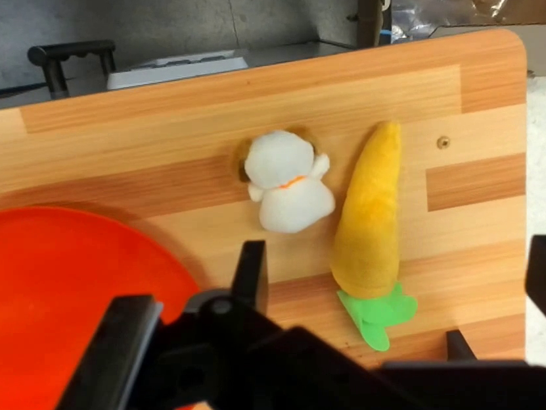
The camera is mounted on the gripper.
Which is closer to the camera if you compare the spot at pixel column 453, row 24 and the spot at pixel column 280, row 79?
The spot at pixel column 280, row 79.
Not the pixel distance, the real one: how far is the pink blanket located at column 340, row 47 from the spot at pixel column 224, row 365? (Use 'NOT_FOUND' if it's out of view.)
NOT_FOUND
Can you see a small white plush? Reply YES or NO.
YES.
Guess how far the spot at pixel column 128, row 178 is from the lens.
30.3 cm.
